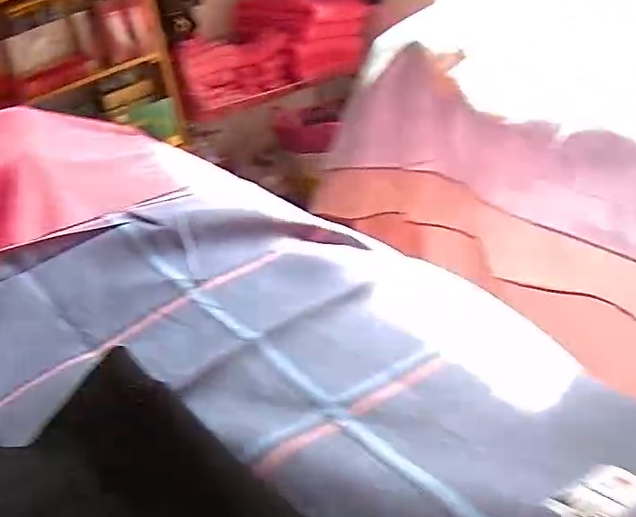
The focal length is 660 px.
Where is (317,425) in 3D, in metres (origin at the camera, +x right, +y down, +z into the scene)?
(0.000, 0.075, 0.298)

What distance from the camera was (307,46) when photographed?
6.292ft

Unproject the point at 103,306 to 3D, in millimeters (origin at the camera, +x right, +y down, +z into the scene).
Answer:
(-142, 29, 431)

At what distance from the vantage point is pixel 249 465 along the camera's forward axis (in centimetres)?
28.3

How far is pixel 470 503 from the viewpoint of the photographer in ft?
0.80

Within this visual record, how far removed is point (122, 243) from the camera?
19.08 inches

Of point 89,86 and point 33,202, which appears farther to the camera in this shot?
point 89,86

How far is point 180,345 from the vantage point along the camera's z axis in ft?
1.22

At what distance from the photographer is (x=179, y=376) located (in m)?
0.35

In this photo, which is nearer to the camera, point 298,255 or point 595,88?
point 298,255

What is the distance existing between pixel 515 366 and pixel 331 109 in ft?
5.61

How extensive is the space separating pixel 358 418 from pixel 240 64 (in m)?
1.74

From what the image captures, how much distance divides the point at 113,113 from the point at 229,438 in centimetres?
163.4

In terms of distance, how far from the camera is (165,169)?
0.62 metres

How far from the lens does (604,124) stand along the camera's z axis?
2.247ft

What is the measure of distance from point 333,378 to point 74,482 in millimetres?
133

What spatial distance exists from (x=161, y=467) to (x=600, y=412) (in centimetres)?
19.7

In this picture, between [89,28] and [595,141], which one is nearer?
[595,141]

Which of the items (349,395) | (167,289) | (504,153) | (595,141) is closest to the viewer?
(349,395)

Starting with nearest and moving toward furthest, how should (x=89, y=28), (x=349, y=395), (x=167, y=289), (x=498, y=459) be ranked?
1. (x=498, y=459)
2. (x=349, y=395)
3. (x=167, y=289)
4. (x=89, y=28)

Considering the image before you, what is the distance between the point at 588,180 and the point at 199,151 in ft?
4.69

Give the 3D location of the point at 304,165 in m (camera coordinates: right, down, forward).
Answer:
(-0.035, -0.250, 1.788)

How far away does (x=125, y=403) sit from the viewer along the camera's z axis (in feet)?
0.97
